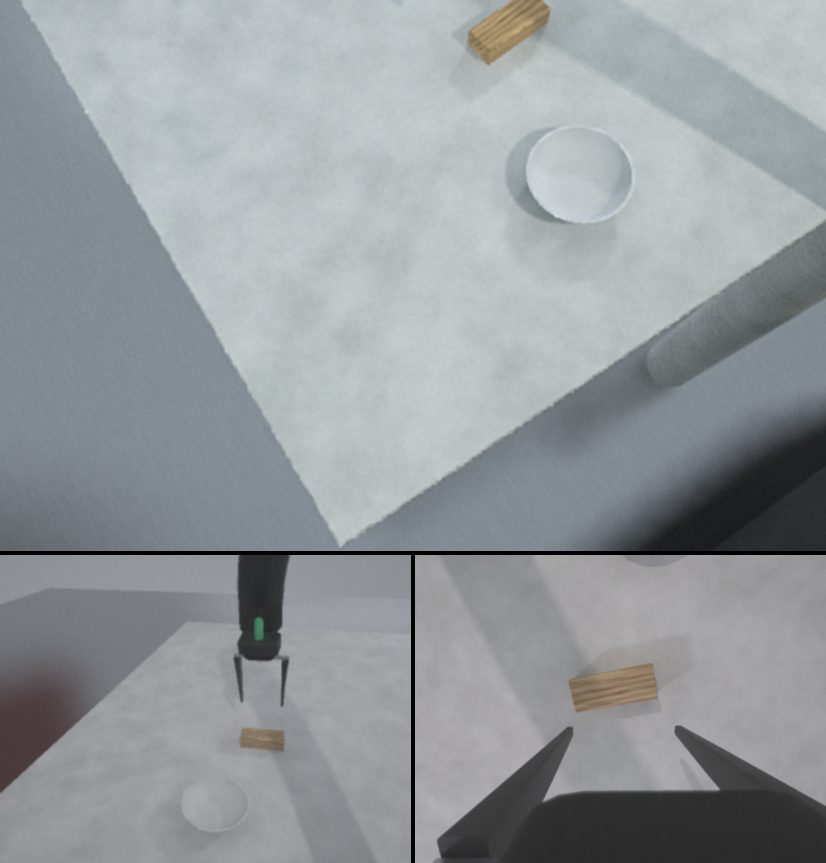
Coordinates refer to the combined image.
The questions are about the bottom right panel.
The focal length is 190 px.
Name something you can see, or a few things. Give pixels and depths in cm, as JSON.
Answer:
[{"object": "block", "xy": [613, 687], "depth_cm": 19.6}]

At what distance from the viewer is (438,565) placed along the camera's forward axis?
19.1 cm

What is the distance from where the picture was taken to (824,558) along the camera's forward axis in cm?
19.3

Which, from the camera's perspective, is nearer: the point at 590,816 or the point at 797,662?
the point at 590,816

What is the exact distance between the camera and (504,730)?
0.237m

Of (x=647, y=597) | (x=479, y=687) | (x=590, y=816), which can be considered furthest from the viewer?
(x=479, y=687)

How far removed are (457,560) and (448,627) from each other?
0.070m

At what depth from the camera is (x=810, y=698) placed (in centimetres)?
22.6

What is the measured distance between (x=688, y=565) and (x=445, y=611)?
0.271m

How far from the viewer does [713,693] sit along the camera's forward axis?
22.5 cm

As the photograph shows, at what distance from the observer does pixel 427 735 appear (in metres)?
0.240

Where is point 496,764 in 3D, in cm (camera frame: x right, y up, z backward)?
(-17.5, -7.8, -25.0)

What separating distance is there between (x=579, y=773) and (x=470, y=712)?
0.165 m

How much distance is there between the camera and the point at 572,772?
0.252 meters

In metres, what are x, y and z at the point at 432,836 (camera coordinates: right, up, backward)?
(-0.307, -0.209, -0.283)

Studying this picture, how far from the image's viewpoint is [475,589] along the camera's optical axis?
0.197 metres

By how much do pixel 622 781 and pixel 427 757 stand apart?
0.280 meters

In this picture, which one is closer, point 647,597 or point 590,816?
point 590,816
